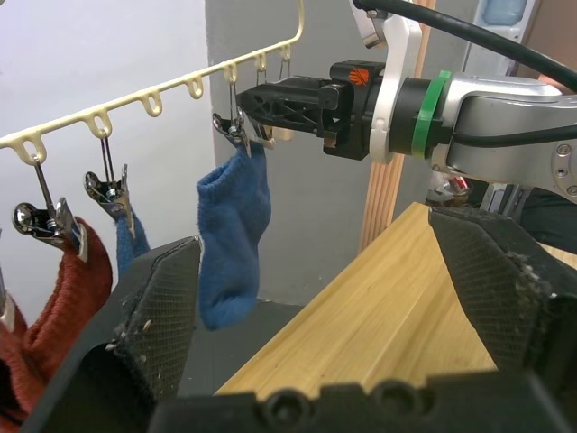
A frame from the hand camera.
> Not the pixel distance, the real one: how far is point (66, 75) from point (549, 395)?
842 millimetres
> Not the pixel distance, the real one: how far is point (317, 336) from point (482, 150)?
252 millimetres
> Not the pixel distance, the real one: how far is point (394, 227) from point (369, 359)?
259 millimetres
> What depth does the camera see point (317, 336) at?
377 millimetres
